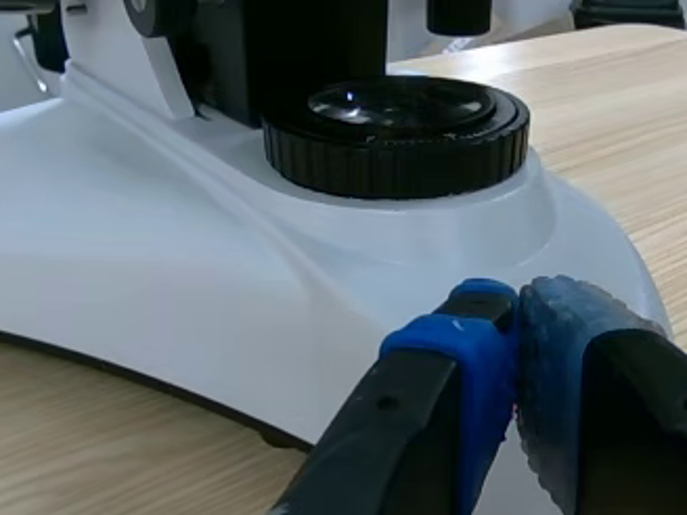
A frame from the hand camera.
camera-to-point (256, 338) distance (m): 0.194
point (139, 13) depth estimate (m): 0.216
camera depth of point (9, 9) (m): 0.256
camera distance point (662, 1) minus point (572, 252) (m): 1.924
depth of point (518, 455) (m): 0.155
distance from camera to point (331, 248) (m): 0.181
3D dist point (9, 9) to point (518, 455) (m): 0.197
Euclidean distance point (572, 252) to point (662, 1) (m): 2.181
